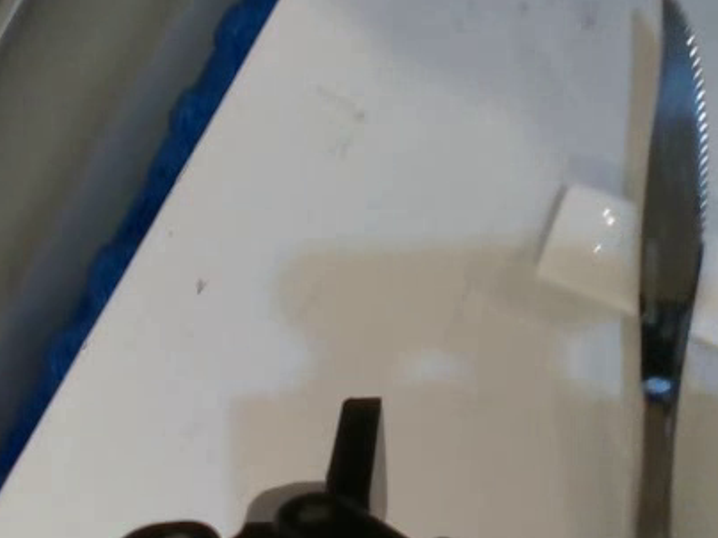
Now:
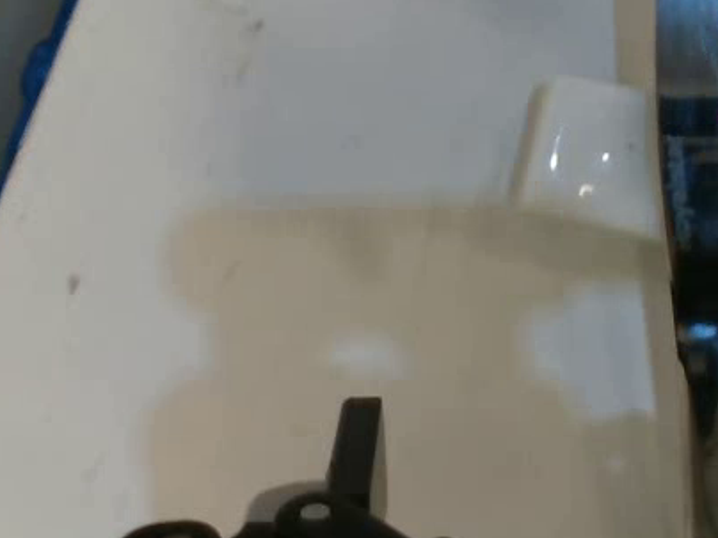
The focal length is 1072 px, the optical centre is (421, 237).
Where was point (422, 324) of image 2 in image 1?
[453, 353]
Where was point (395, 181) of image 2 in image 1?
[447, 244]
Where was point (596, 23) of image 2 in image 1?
[611, 147]
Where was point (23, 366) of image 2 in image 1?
[156, 345]
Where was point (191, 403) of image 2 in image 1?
[274, 389]
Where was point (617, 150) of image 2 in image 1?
[613, 243]
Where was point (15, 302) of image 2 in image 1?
[157, 296]
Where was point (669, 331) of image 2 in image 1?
[634, 381]
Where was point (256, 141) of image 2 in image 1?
[350, 201]
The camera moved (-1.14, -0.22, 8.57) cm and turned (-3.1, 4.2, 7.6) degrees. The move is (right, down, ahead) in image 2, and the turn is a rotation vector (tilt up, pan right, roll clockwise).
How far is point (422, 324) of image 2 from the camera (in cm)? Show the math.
In image 1: (453, 353)
Lens distortion: small
Corrected for the turn = (453, 353) rotated by (3.1, -4.2, -7.6) degrees = (386, 295)
Disparity in x = 386 - 422 = -36 px
Pixels from centre = 386 - 421 = -35 px
Depth = (focal length × move right - pixels from centre × move ahead) / disparity = (1072 × (-1.14) - (-35) × 8.57) / (-36) = (-1222.08 - (-299.95)) / (-36) = -922.13 / (-36) = 25.6 cm
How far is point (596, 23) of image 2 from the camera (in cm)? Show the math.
In image 1: (611, 147)
Lens distortion: small
Corrected for the turn = (611, 147) rotated by (3.1, -4.2, -7.6) degrees = (515, 70)
Disparity in x = 515 - 596 = -81 px
Pixels from centre = 515 - 421 = 94 px
Depth = (focal length × move right - pixels from centre × move ahead) / disparity = (1072 × (-1.14) - 94 × 8.57) / (-81) = (-1222.08 - 805.58) / (-81) = -2027.66 / (-81) = 25.0 cm
